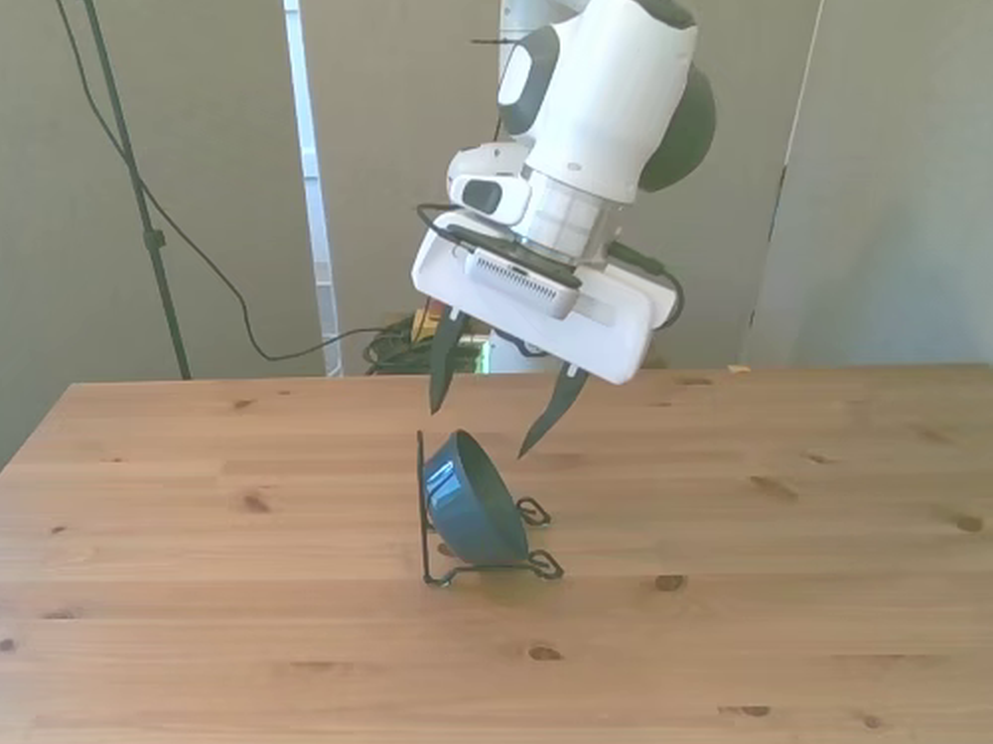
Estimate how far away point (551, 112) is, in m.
0.550
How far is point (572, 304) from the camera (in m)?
0.598
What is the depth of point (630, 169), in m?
0.549
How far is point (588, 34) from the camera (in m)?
0.522
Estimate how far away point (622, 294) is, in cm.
57.8
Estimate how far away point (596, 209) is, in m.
0.552
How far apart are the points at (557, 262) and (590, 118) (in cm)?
10.3
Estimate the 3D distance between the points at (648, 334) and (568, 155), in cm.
14.2
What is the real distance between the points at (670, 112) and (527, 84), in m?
0.108
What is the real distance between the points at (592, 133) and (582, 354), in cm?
16.1
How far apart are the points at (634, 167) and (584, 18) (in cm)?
10.5
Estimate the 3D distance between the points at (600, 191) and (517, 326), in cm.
12.2
